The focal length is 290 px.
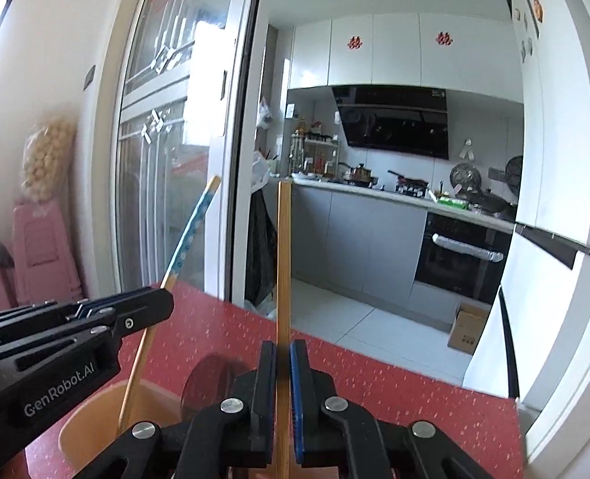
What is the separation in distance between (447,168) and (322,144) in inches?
41.94

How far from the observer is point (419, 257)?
5.408ft

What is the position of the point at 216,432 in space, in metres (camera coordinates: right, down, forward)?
(-0.020, 0.048, 0.058)

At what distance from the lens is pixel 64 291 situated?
1.064 m

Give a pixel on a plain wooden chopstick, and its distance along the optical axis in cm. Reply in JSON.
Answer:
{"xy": [283, 258], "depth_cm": 13.0}

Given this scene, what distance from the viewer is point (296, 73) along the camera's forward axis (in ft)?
6.991

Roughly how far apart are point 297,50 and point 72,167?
6.420ft

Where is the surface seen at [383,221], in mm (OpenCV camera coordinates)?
(563, -123, 1762)

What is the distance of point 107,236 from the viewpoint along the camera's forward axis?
0.962m

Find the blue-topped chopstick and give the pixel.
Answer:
(191,235)

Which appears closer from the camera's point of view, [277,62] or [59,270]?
[59,270]

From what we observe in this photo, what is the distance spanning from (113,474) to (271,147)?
250.8 cm

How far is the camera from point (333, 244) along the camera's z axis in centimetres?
199.5

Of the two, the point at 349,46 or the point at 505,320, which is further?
the point at 349,46

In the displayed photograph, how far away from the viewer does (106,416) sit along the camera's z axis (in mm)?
120

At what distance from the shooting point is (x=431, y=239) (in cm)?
159.5

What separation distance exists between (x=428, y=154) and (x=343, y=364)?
2.015 m

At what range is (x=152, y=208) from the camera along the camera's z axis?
744mm

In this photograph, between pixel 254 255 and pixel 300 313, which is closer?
pixel 254 255
